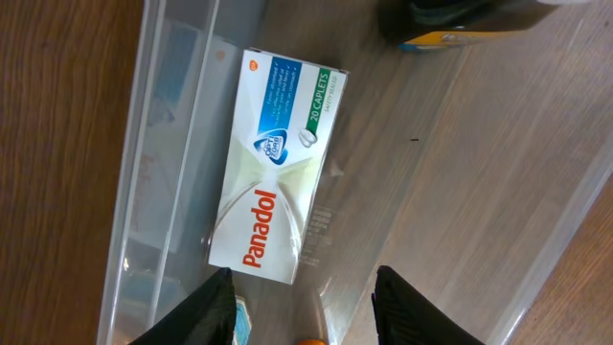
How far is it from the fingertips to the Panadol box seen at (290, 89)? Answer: about 3.7 inches
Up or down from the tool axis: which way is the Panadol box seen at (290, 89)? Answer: up
